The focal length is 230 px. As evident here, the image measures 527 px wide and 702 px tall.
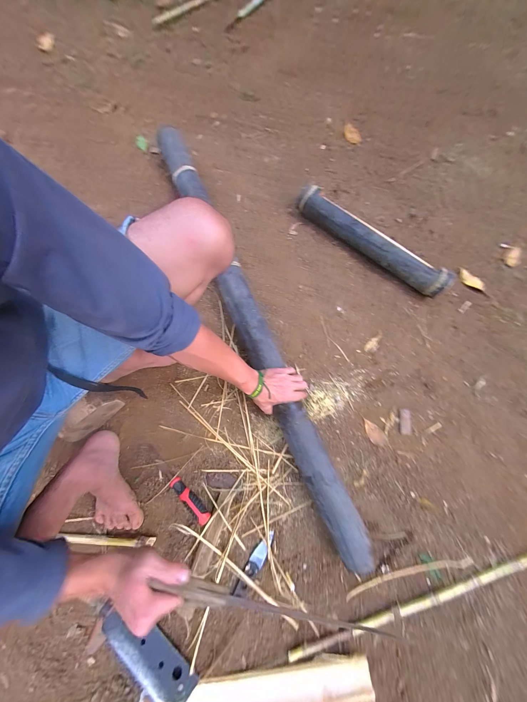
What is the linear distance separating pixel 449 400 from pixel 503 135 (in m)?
1.030

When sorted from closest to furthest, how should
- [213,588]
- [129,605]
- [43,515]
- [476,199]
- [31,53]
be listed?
[129,605], [213,588], [43,515], [476,199], [31,53]

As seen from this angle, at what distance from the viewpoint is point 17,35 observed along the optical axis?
37.18 inches

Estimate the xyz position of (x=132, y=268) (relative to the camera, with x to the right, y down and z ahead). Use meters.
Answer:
(-0.154, -0.097, 0.265)

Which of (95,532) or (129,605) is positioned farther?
(95,532)

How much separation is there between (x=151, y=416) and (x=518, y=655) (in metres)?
1.012

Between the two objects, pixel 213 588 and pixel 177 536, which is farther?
pixel 177 536

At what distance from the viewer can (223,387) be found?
0.624 metres

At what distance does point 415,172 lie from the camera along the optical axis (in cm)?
77.6

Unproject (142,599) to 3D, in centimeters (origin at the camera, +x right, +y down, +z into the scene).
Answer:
(-15.8, 32.5, 29.7)

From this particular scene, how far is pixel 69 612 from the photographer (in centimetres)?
49.3

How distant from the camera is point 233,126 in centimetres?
84.0

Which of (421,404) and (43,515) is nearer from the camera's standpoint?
(43,515)

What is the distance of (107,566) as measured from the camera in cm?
31.6

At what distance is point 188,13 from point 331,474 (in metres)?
1.943

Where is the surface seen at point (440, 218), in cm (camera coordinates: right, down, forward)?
(58.0, -43.5, 74.5)

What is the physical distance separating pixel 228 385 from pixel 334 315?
0.375m

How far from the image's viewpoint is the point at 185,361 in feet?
1.255

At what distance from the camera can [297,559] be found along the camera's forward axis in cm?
52.3

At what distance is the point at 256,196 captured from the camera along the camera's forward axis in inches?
30.40

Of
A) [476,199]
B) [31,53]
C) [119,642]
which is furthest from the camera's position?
[31,53]

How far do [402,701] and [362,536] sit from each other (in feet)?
1.066

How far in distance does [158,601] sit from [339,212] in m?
0.910
